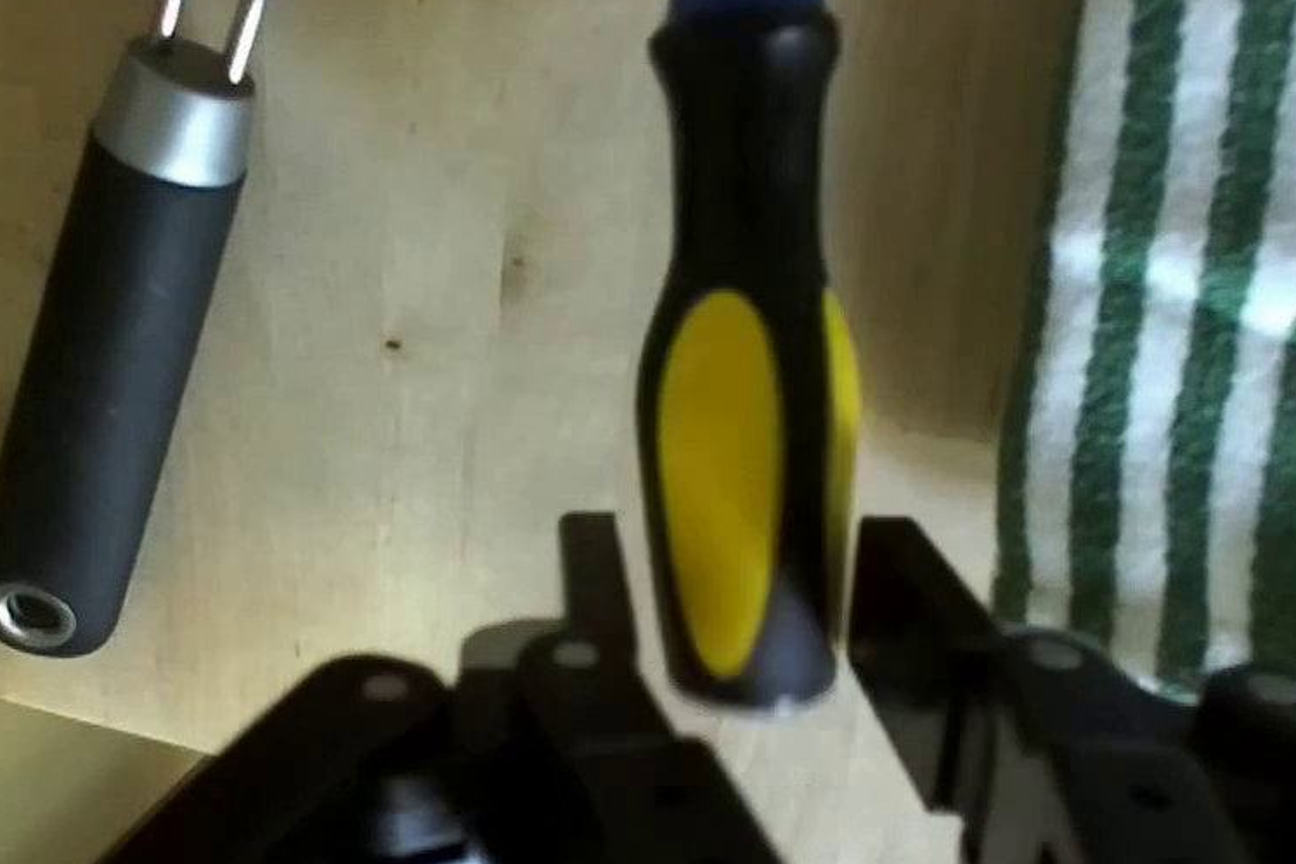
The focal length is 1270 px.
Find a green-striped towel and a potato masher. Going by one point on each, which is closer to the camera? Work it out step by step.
Green-striped towel: at (1288, 328), depth ≈ 16.8 cm
Potato masher: at (110, 364), depth ≈ 22.7 cm
Compare the depths: 16.8 < 22.7
Closer: green-striped towel
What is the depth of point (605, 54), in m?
0.205
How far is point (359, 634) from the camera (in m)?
0.259
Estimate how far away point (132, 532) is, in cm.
25.3
